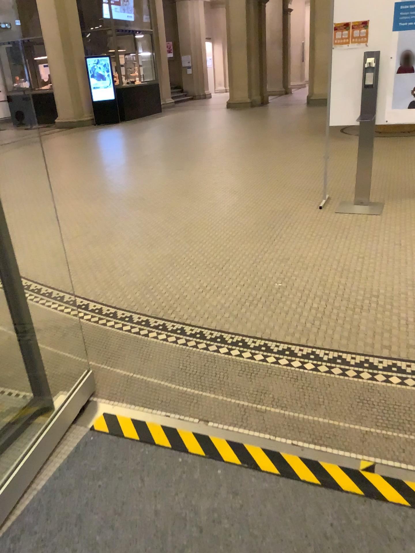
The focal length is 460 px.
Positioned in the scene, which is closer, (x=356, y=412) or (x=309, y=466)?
(x=309, y=466)

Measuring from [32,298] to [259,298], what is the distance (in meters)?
1.53

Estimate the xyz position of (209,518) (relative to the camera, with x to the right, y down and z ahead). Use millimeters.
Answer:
(10, 802, 1480)

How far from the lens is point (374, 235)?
3672 millimetres

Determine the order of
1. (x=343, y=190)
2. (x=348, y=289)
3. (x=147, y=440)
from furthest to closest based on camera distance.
(x=343, y=190)
(x=348, y=289)
(x=147, y=440)

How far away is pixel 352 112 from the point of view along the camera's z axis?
13.6ft

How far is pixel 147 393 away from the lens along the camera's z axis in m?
2.08

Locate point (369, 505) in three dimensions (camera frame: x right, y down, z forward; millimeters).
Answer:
(523, 754, 1468)

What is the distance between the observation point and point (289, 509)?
1.49 m

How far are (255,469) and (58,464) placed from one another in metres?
0.74

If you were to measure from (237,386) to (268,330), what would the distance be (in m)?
0.50

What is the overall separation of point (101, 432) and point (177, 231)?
2.45 metres

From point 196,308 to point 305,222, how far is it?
1749 millimetres

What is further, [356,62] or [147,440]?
[356,62]

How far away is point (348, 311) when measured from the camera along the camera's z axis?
103 inches

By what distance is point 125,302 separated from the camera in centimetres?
291

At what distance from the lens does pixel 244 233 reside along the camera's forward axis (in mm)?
3934

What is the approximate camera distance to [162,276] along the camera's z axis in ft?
10.6

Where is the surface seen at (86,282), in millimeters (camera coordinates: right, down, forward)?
(-847, 88, 3230)

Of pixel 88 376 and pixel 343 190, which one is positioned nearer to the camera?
pixel 88 376

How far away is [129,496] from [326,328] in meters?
1.36

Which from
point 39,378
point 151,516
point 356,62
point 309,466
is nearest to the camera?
point 151,516

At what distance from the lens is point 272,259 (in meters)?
3.37
